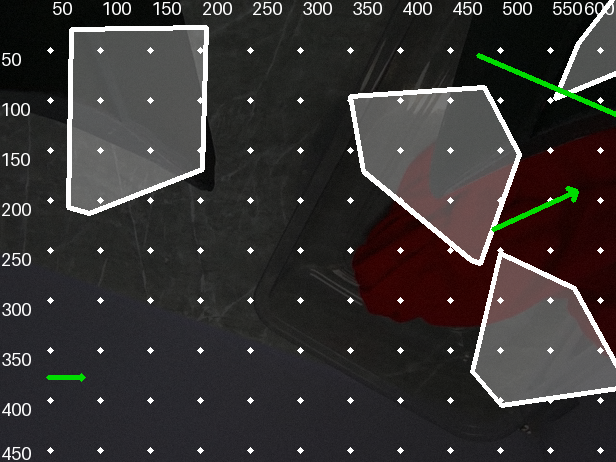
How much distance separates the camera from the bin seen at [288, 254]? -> 378 millimetres.
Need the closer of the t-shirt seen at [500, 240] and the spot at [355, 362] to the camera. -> The t-shirt seen at [500, 240].
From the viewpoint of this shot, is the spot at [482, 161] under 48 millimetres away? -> No.
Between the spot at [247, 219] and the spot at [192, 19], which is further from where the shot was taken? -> The spot at [247, 219].
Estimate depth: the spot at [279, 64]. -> 388 millimetres.
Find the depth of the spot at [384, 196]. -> 415 millimetres.
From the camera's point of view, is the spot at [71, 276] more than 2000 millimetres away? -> No.
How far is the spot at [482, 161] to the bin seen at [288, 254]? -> 283 millimetres.
